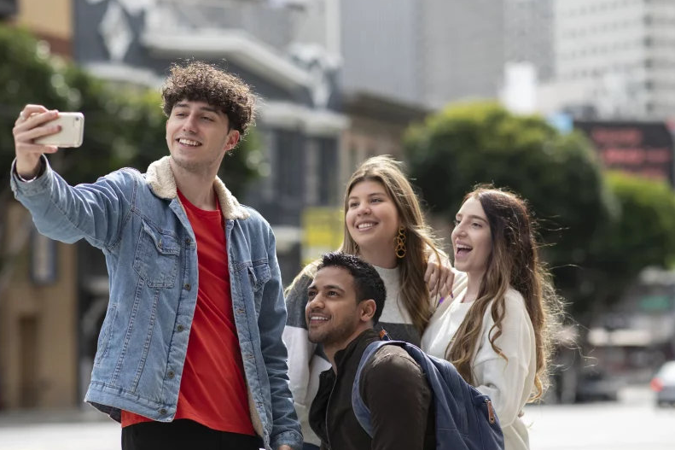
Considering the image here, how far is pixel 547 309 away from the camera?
5.33 metres

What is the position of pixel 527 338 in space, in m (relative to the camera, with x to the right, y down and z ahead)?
(0.67, 0.40, 5.00)

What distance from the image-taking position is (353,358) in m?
4.46

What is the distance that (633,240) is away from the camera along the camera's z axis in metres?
58.8

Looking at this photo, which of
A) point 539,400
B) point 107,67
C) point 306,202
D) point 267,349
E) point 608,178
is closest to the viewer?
point 267,349

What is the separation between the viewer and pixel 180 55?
135 feet

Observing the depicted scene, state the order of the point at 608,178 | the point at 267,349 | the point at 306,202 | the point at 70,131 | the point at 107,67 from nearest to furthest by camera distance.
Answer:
the point at 70,131
the point at 267,349
the point at 107,67
the point at 306,202
the point at 608,178

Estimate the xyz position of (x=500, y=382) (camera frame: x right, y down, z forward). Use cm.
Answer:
(56, 54, 484)

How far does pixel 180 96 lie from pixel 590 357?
270 centimetres

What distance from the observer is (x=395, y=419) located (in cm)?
417

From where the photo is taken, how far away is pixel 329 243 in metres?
44.7

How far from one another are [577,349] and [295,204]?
3864 cm

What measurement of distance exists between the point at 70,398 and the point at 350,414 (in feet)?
109

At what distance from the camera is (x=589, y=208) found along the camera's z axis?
5121cm

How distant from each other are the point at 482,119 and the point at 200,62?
150ft

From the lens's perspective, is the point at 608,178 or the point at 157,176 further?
the point at 608,178

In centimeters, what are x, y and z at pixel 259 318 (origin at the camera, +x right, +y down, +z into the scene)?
(-26, 31, 471)

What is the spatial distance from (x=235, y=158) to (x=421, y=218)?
91.9 feet

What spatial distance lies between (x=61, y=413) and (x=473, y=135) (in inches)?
825

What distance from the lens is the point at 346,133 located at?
48739mm

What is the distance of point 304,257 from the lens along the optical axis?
4490 centimetres

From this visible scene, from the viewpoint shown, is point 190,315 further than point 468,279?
No

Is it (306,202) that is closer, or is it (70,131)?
(70,131)
